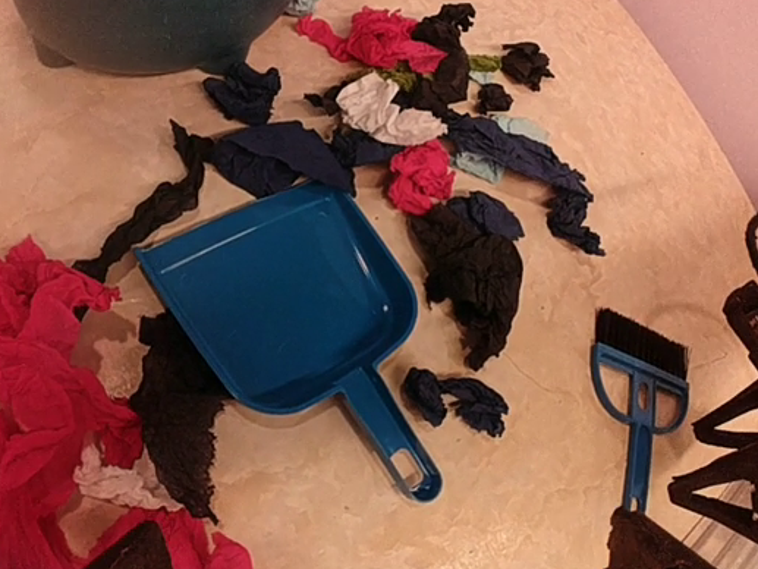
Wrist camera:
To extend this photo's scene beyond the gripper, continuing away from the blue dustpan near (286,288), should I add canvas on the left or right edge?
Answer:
right
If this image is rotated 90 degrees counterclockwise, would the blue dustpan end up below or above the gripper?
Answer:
below
